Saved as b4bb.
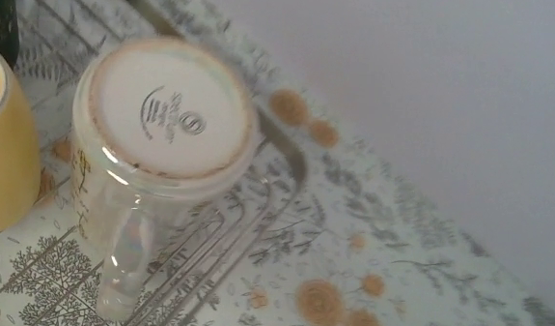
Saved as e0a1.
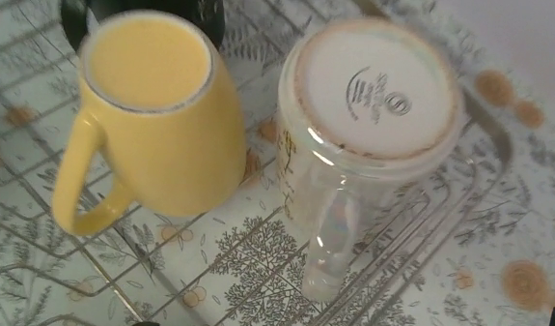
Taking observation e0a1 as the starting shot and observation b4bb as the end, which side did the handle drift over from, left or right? right
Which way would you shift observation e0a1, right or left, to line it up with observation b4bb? left
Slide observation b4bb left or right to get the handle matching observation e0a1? right
